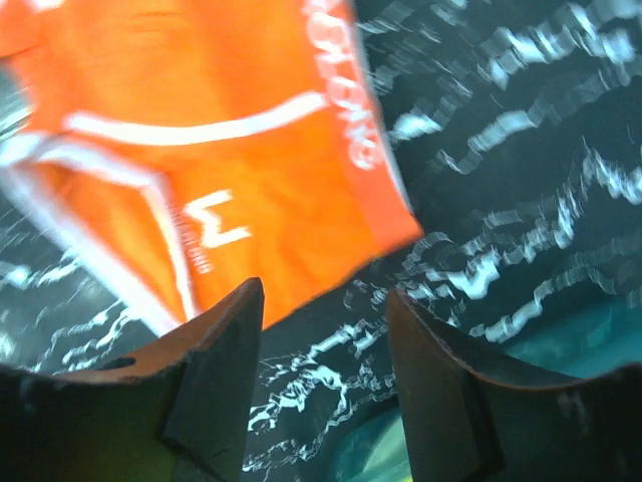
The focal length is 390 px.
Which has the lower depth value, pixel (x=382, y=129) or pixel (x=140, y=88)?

Pixel (x=140, y=88)

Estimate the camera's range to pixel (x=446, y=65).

26.5 centimeters

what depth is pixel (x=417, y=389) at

10.2 centimeters

